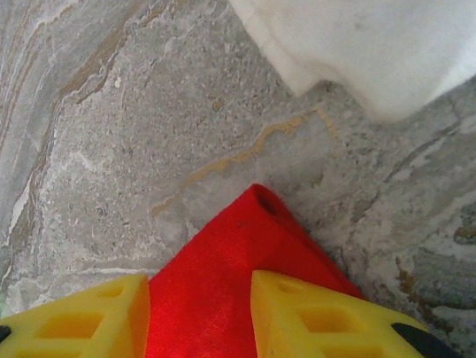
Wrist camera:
How far is the red cloth located at <200, 330> from the end effector fingertips? Tell me briefly.

Roughly 2 cm.

